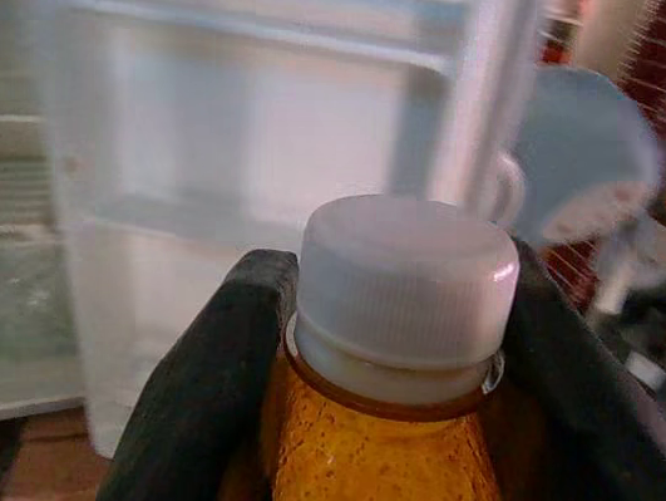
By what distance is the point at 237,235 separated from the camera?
0.46m

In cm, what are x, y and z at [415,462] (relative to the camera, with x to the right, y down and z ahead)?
(1.0, 2.6, 6.5)

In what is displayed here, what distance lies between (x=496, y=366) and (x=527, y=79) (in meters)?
0.29

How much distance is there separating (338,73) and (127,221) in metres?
0.23

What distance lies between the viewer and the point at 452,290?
5.9cm

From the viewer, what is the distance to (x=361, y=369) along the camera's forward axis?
6.3cm

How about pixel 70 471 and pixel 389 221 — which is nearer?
pixel 389 221

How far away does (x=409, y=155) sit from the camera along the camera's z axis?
42.2 centimetres

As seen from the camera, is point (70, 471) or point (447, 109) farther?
point (70, 471)

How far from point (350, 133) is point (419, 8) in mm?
112

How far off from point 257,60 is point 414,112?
13.4 centimetres

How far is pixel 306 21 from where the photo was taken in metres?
0.38

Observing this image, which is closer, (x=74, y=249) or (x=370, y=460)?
(x=370, y=460)

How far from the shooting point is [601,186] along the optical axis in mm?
618

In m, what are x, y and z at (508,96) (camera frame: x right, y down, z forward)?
(0.112, -0.098, 0.321)

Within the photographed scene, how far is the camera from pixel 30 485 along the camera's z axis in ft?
2.33

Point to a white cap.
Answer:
[407, 279]

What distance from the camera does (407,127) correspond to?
1.347 ft
